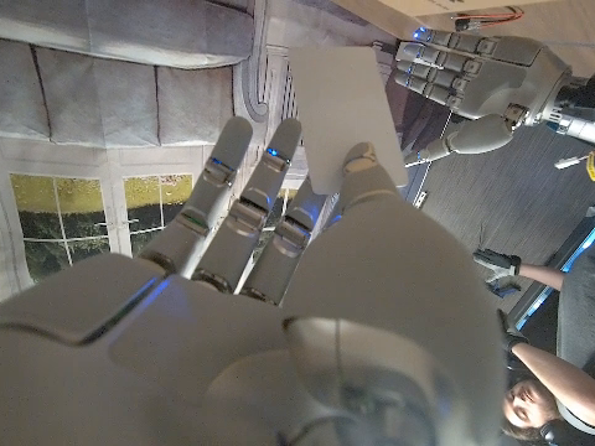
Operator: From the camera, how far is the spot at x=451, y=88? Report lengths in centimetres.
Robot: 38.5 cm
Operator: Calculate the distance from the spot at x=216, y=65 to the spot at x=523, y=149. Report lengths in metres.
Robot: 1.790 m
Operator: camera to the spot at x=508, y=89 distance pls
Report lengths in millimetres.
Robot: 333 mm
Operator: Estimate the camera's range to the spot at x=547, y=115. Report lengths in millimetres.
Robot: 322 mm
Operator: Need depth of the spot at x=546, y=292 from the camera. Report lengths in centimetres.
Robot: 158.5 cm
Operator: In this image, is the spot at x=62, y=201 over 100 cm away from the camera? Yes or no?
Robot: no
